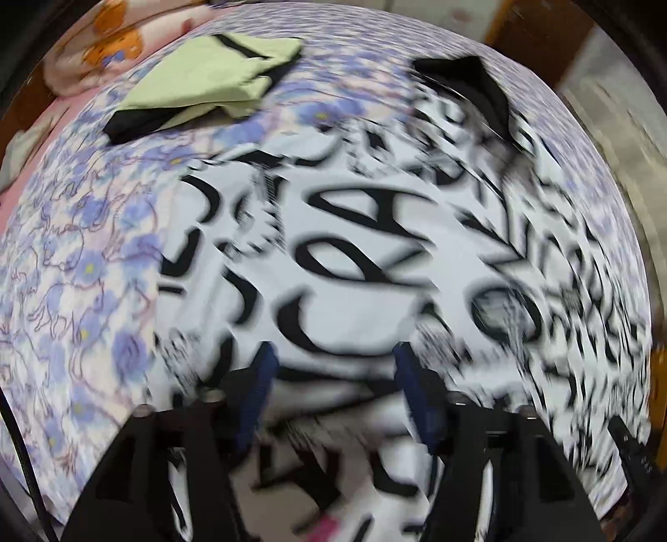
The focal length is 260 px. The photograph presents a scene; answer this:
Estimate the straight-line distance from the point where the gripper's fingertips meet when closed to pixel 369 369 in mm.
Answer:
47

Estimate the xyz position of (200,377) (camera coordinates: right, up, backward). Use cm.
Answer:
(-8.9, -6.4, -14.8)

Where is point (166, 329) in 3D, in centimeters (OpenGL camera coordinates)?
(-11.9, -3.4, -15.6)

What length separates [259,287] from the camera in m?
0.17

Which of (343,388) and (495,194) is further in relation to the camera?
(495,194)

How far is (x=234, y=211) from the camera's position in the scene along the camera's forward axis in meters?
0.20

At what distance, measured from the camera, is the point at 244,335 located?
0.16 metres

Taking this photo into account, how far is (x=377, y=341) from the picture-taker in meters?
0.17

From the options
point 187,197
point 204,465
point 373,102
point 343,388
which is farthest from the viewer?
point 373,102

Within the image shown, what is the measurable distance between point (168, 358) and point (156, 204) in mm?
157

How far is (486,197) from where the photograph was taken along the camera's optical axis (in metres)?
0.23

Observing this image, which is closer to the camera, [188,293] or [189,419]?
[189,419]

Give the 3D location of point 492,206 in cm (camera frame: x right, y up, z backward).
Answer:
(16.9, 8.0, -22.3)

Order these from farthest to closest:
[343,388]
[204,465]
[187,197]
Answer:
[187,197] → [343,388] → [204,465]

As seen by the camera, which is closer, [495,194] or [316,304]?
[316,304]

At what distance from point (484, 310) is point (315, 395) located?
5.87 inches

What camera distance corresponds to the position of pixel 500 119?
245 millimetres

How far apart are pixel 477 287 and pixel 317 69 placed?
390 millimetres

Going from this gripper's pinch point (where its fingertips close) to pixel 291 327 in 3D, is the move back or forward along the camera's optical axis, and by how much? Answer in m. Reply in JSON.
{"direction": "forward", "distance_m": 0.037}

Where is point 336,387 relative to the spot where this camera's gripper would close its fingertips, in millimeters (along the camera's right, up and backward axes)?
(3, -34, -27)

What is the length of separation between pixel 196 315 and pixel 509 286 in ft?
0.87

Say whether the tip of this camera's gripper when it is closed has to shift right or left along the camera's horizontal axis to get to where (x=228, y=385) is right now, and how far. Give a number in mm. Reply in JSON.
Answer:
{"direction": "left", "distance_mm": 37}

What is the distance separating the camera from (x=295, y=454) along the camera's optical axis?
14.2cm

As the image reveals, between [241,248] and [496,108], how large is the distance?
398 millimetres

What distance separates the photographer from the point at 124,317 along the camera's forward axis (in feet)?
0.54

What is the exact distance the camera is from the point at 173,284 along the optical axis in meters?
0.17

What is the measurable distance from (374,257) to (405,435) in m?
0.13
